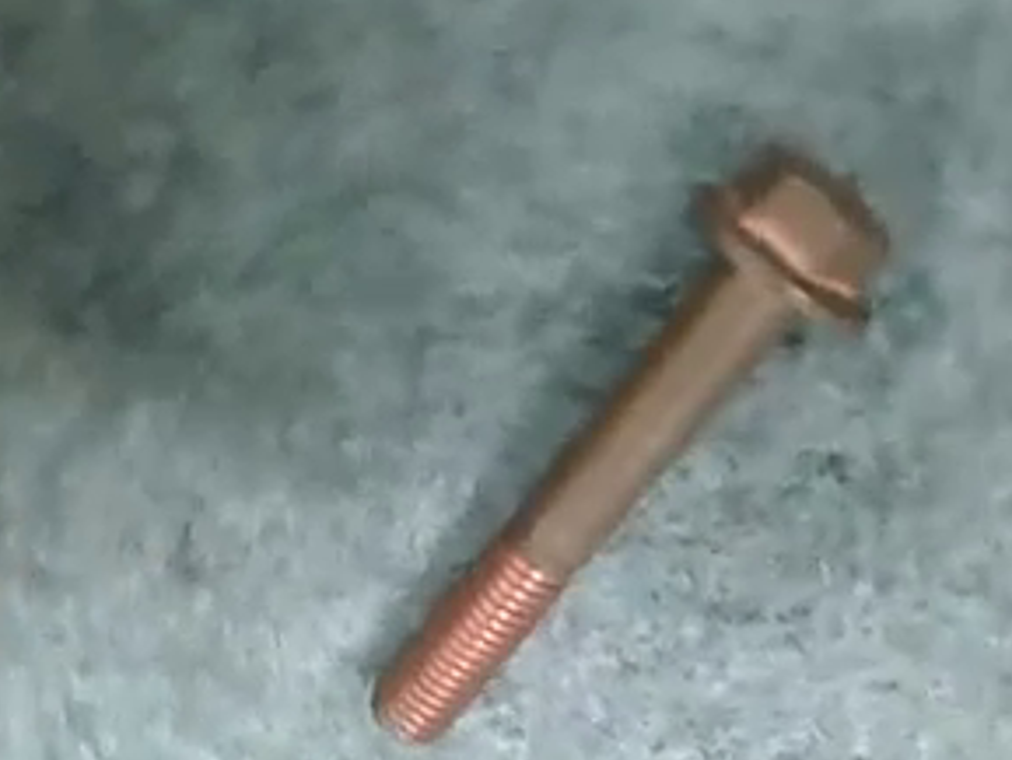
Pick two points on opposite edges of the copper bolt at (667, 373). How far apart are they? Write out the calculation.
Physical size ≈ 6.4 cm
Opposite edges: (430, 606), (855, 189)
Size in pixels = √((855 - 430)² + (606 - 189)²) = 595 px
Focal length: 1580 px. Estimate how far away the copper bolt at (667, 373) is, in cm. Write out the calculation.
Depth = focal length × physical size / size in pixels = 1580 × 6.4 / 595 = 17.0 cm
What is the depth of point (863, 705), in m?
0.18
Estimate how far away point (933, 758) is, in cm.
17.8
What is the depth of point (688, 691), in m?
0.18
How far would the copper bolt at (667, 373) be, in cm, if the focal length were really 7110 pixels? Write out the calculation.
Depth = focal length × physical size / size in pixels = 7110 × 6.4 / 595 = 76.5 cm
